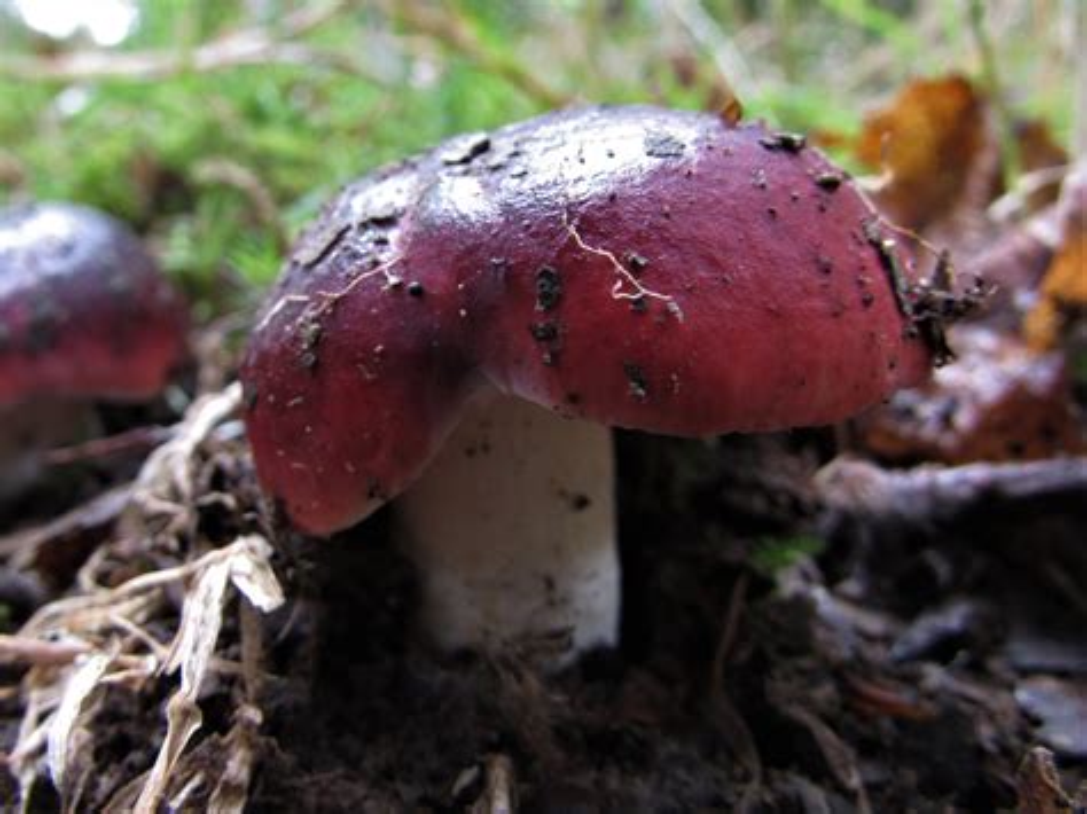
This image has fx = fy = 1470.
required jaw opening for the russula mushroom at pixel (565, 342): 7 cm.
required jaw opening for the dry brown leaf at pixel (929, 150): 3 cm.
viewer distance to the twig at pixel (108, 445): 22 cm.
